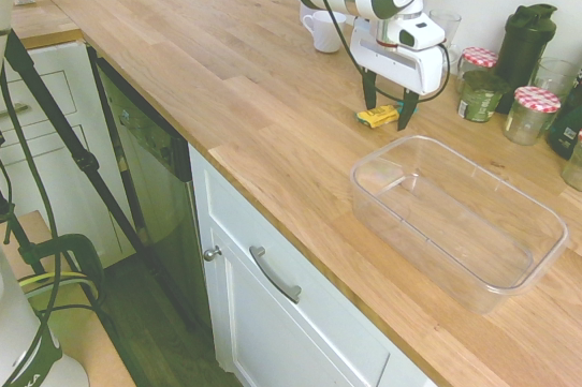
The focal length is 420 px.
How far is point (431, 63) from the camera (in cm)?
67.1
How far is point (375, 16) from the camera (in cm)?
59.3
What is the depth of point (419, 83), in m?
0.693
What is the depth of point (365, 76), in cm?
81.4
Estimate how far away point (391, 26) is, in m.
0.671
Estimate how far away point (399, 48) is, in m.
0.687
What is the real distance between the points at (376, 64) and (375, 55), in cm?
1.8
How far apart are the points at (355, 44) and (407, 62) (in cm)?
13.2
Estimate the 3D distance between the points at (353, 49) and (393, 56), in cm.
10.5
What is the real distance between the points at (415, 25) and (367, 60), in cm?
13.1
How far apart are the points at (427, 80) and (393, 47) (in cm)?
8.4
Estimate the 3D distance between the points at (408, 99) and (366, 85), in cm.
11.2
